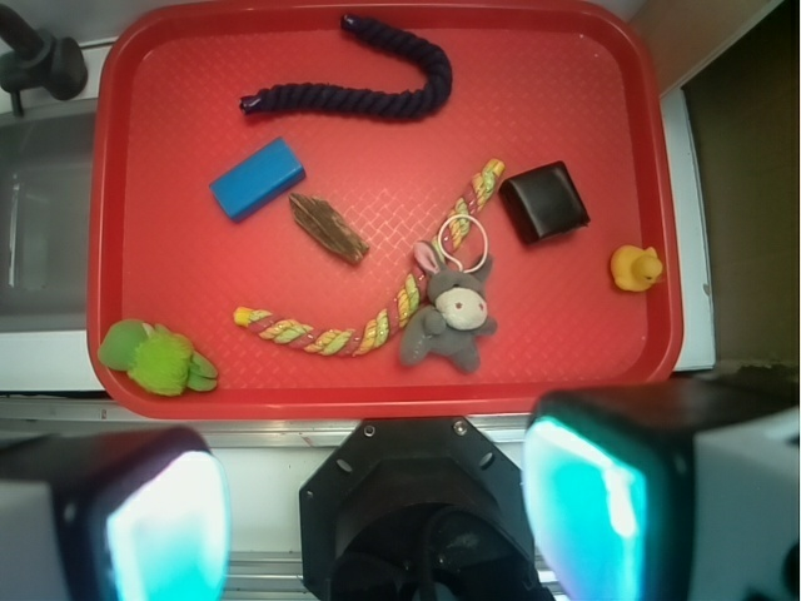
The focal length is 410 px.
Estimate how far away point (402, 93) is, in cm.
28.4
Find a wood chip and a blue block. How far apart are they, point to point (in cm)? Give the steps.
Wood chip: pixel (329, 227), depth ≈ 27.7 cm
Blue block: pixel (255, 177), depth ≈ 27.9 cm
Difference in the image plane ≈ 6.2 cm
Depth difference = 27.9 − 27.7 = 0.2 cm
Straight-line distance = √(difference in the image plane² + depth difference²) = √(6.2² + 0.2²) = 6.2 cm
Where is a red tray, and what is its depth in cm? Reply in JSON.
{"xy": [376, 401], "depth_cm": 27.3}
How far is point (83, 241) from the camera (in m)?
0.288
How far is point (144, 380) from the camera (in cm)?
25.9
